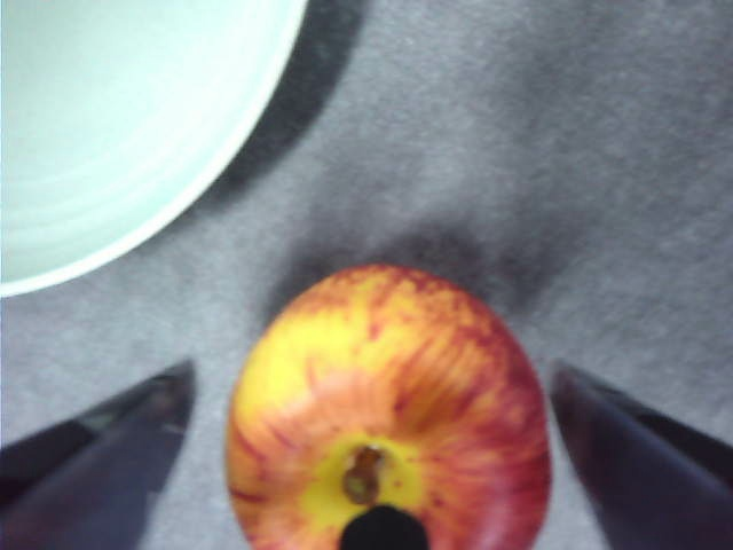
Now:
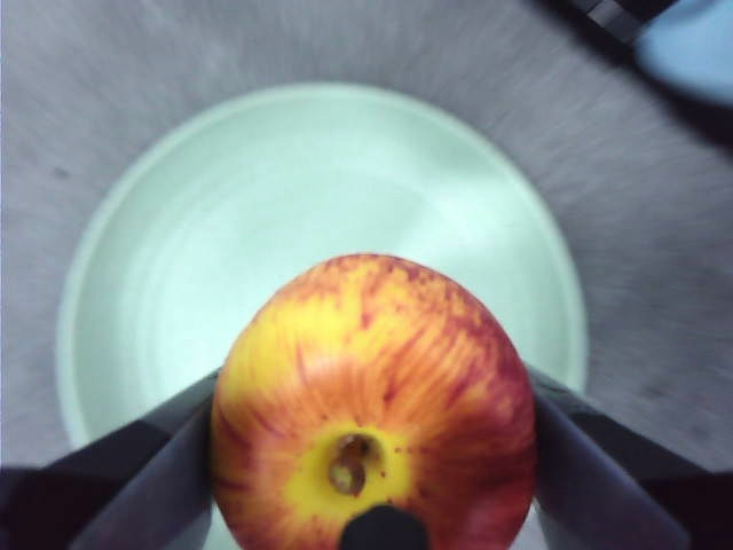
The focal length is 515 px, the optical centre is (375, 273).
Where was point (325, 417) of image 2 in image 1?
moved
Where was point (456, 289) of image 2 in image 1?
moved
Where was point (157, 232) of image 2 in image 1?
out of view
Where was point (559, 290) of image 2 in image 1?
out of view
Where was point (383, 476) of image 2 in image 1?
moved
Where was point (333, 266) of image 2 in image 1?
moved
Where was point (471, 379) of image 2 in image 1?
moved
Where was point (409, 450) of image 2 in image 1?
moved
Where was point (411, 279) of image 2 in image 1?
moved
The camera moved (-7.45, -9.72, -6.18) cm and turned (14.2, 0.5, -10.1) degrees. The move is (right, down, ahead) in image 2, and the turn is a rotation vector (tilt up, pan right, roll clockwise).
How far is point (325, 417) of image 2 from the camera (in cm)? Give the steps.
Same point in image 1: it moved, so can't triangulate
Depth by eye ≈ 8.7 cm
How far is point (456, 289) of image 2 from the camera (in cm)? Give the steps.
Same point in image 1: it moved, so can't triangulate
Depth by eye ≈ 9.9 cm
